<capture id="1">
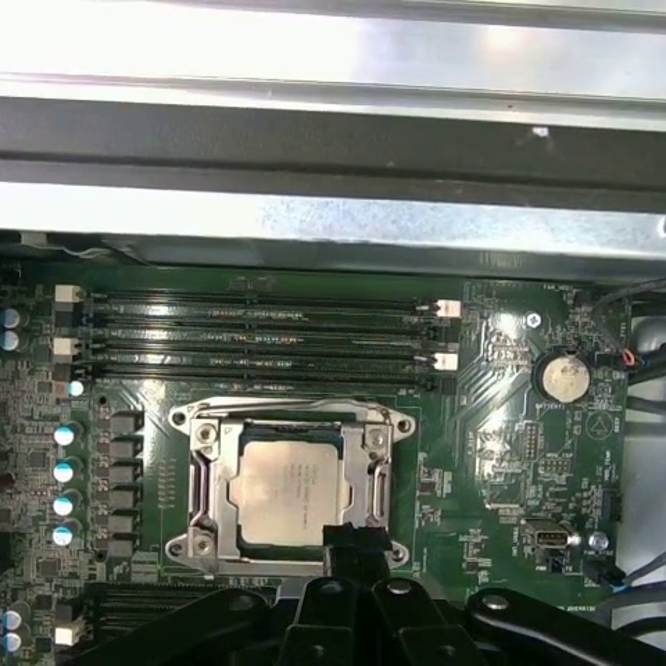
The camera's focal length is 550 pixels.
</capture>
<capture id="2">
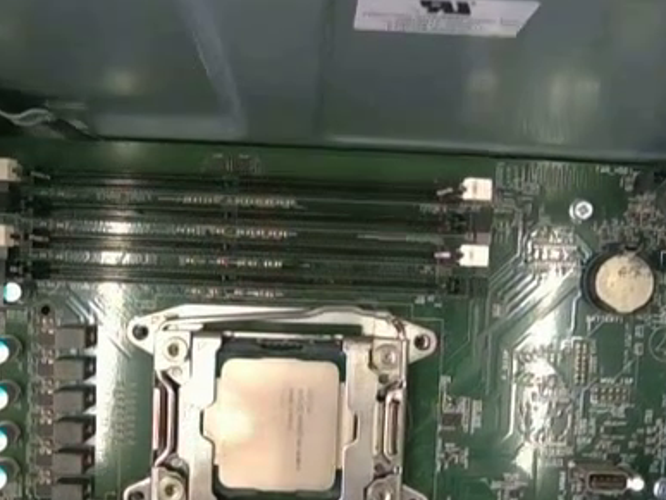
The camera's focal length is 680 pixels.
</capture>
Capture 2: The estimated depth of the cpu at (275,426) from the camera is 22.5 cm.
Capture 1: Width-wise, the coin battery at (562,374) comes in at 2.4 cm.
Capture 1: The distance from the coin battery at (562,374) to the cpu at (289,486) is 12.4 cm.
